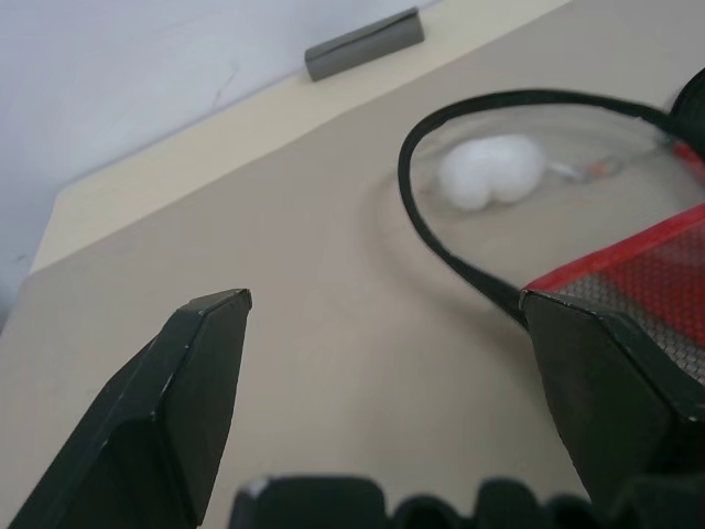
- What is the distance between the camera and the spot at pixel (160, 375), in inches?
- 2.5 in
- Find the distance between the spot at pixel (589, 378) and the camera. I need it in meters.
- 0.074 m
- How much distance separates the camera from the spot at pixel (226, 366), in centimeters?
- 8.3 cm
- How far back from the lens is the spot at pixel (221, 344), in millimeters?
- 81 mm
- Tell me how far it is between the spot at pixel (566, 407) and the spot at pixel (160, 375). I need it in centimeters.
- 7.2 cm
